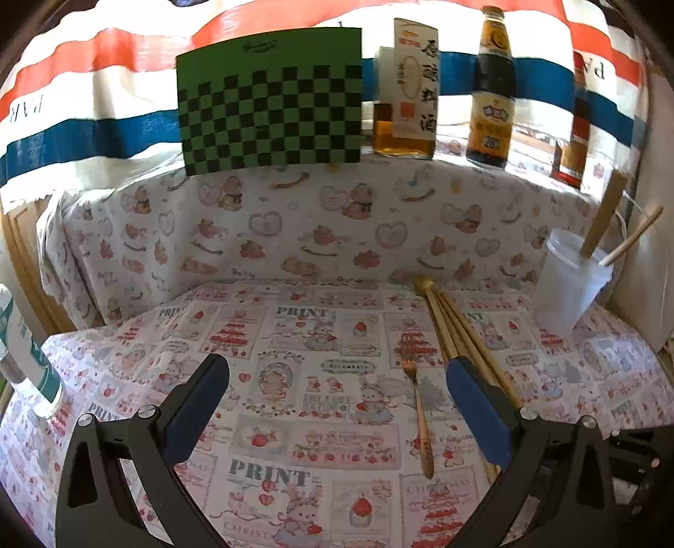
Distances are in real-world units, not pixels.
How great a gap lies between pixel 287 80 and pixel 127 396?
12.21 inches

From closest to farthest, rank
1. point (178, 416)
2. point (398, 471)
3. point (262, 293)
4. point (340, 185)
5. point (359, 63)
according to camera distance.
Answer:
1. point (178, 416)
2. point (398, 471)
3. point (359, 63)
4. point (340, 185)
5. point (262, 293)

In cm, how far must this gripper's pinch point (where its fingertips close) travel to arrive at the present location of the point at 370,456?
8.4

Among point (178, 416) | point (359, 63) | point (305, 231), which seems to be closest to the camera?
point (178, 416)

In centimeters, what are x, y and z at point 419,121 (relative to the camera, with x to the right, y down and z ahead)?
(8.6, -16.5, 21.9)

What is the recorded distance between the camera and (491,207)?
0.252 meters

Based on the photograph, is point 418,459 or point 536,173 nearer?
point 418,459

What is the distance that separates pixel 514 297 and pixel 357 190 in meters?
0.243

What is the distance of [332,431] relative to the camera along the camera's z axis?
0.158 m

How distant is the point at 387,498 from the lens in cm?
11.5

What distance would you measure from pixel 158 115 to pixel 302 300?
0.971 feet

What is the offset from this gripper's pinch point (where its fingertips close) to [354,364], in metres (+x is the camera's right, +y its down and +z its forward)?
(0.017, 0.035, 0.079)

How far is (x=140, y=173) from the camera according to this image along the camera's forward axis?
24.4cm

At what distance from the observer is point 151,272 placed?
0.961ft

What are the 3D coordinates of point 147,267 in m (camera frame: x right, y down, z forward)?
(-0.261, -0.020, 0.291)

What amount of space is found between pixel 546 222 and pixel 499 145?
0.124 metres

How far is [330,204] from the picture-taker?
0.250 meters

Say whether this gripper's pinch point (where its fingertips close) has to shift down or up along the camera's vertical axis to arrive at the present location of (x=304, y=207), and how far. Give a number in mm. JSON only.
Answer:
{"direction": "up", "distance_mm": 109}

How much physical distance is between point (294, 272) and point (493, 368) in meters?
0.237

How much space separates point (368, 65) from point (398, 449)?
367 millimetres

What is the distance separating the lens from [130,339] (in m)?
0.244

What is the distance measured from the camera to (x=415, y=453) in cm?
14.1

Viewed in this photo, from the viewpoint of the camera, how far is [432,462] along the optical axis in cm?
13.3

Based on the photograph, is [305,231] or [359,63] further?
[305,231]

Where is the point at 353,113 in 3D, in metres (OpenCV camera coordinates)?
(0.016, -0.142, 0.186)

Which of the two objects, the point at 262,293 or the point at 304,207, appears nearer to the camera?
the point at 304,207

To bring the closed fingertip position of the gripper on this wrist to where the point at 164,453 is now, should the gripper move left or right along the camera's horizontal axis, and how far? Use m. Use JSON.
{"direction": "left", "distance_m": 0.049}
